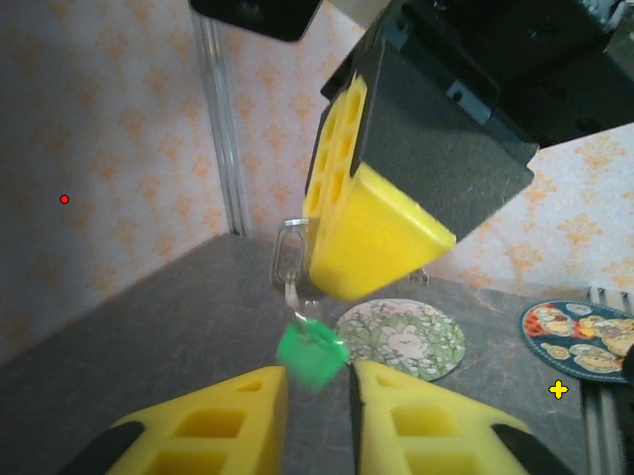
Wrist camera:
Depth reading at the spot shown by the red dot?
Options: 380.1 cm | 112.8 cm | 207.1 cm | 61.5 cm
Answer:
61.5 cm
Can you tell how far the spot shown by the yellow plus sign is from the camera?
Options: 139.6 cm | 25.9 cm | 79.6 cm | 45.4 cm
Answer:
45.4 cm
